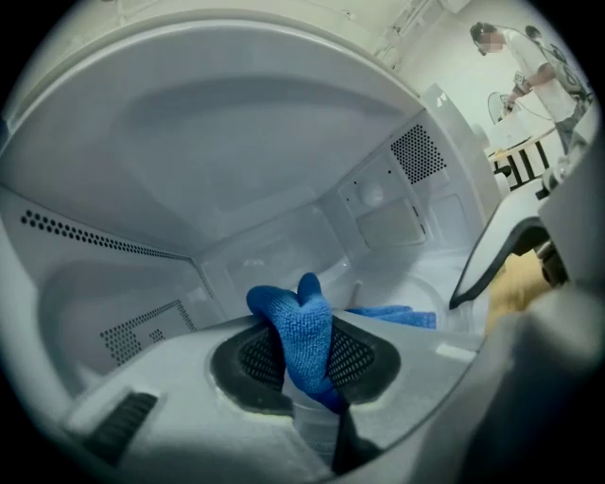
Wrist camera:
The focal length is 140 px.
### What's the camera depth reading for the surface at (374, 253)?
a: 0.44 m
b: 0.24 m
b

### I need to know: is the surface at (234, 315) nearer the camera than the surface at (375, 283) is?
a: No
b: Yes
a

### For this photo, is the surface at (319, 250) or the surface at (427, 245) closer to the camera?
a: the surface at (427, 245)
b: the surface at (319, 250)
a

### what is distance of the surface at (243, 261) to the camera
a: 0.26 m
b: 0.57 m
a

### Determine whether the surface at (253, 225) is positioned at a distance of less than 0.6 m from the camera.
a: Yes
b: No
a

